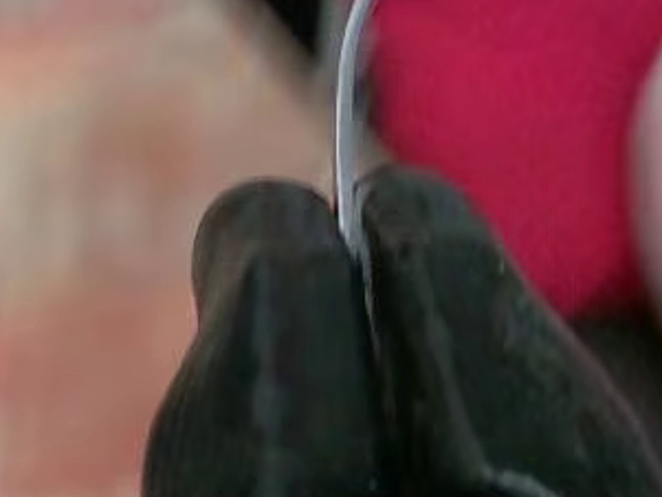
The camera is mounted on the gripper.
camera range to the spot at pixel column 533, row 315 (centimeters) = 6.9
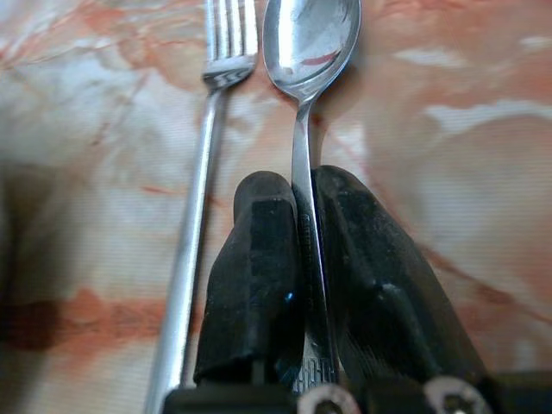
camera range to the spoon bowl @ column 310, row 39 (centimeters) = 12.9
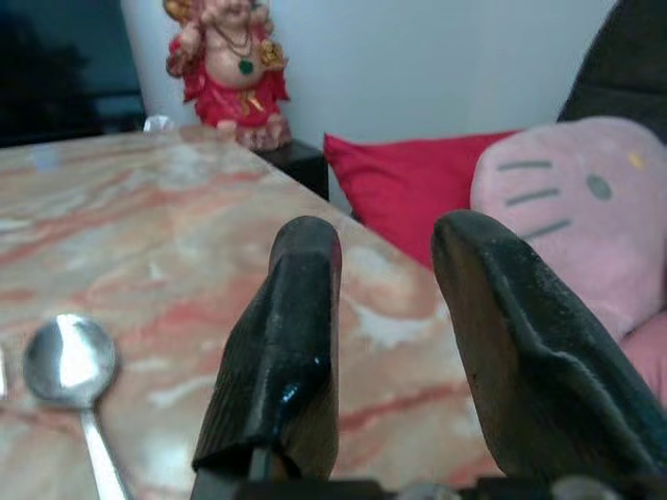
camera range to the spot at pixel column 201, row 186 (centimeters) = 47.6
